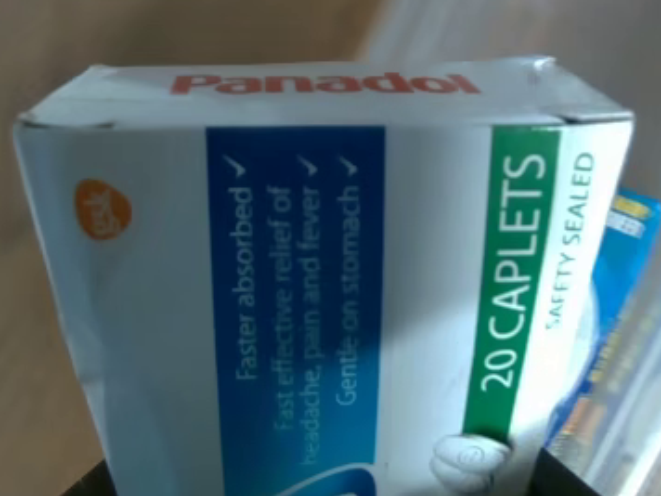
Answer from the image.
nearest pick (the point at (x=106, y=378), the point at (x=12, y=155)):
point at (x=106, y=378)
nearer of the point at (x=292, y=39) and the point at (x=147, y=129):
point at (x=147, y=129)
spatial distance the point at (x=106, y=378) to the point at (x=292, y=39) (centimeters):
28.9
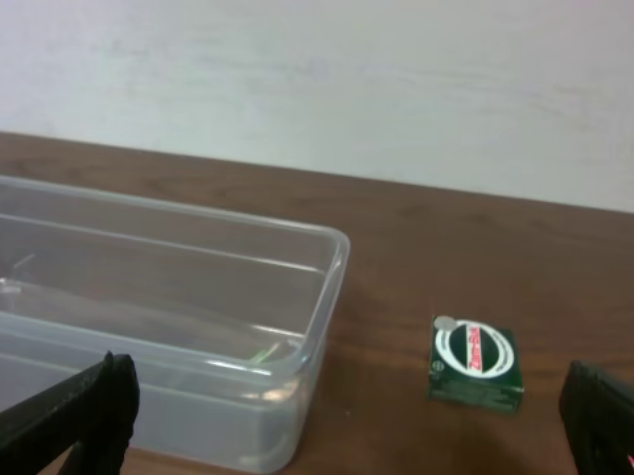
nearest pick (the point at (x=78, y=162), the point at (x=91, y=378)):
point at (x=91, y=378)
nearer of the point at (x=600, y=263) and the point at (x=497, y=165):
point at (x=600, y=263)
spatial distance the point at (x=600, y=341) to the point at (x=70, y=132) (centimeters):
74.0
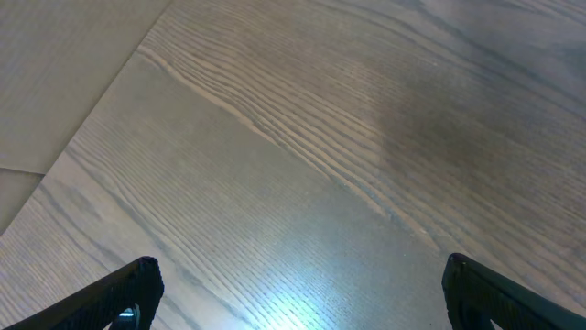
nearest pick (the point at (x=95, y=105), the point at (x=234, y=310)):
point at (x=234, y=310)
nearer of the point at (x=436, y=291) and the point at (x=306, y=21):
point at (x=436, y=291)
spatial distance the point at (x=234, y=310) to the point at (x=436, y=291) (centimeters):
22.2
